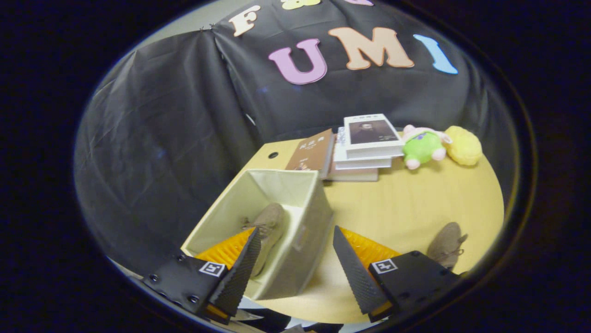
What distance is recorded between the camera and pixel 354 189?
41.1 centimetres

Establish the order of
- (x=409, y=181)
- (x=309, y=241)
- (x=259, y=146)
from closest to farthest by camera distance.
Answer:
(x=309, y=241)
(x=409, y=181)
(x=259, y=146)

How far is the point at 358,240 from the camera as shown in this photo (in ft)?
0.369

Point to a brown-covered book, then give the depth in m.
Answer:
[313,152], 0.516 m

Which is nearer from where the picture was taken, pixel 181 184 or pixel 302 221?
pixel 302 221

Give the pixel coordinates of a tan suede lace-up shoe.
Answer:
(270, 222)

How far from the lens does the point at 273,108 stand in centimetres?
86.4

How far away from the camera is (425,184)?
1.042 ft

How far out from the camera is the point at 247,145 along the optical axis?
0.946 meters

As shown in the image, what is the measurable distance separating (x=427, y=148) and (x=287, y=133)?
2.669 ft

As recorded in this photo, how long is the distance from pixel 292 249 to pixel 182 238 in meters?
0.740

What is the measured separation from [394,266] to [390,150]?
369mm

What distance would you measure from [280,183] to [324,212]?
0.118 metres

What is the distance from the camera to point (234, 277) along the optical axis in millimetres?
65

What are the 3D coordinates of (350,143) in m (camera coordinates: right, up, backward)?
(0.146, 0.094, -0.407)

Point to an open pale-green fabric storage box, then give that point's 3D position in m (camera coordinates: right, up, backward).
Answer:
(309, 222), at (0.015, -0.087, -0.221)

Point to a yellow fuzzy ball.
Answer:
(464,146)

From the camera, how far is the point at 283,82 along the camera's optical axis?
2.359 feet

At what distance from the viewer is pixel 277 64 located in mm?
647

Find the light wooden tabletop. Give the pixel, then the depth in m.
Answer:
(406, 203), 0.307 m

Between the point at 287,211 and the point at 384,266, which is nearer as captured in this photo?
the point at 384,266

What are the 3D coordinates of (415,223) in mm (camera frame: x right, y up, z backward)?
(269, -135, -254)
